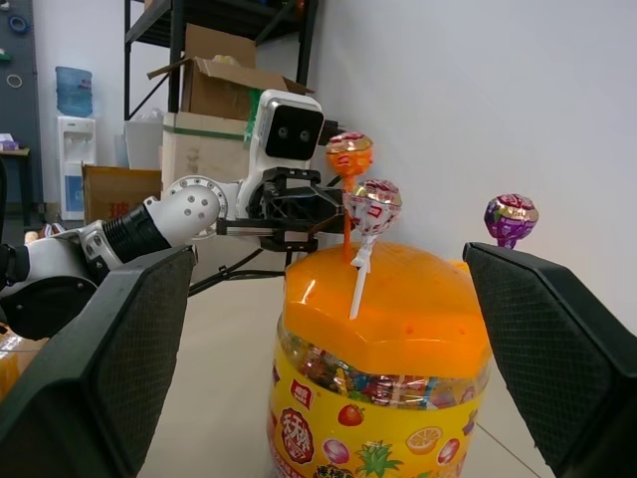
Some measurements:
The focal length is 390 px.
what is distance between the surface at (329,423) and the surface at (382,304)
Going straight from the surface at (329,423) to the surface at (382,304) covers 7.3 centimeters.
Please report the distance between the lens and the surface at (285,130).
Looking through the camera, the surface at (285,130) is about 28.7 centimeters away.
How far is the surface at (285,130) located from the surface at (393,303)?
Straight-line distance, the surface at (285,130) to the surface at (393,303): 14.8 centimeters.
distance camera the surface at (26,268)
From where the picture was taken, the surface at (26,268) is about 28.4 centimeters away.
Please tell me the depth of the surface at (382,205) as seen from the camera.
In this image, the depth of the surface at (382,205) is roughly 18.6 centimeters.
